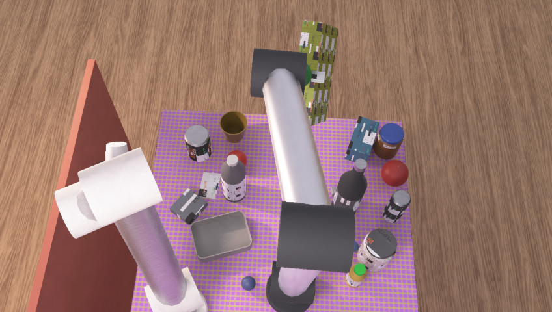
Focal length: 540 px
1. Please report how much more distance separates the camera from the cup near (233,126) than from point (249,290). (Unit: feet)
0.8 feet
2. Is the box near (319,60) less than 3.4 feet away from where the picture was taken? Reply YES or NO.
NO
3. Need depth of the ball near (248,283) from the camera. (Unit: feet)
4.9 feet
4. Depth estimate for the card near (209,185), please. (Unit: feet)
5.4 feet
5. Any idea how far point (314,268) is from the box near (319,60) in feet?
2.4 feet
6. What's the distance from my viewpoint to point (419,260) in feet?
8.2 feet
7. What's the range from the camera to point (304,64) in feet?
3.6 feet
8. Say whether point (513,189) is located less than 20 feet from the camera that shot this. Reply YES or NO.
YES
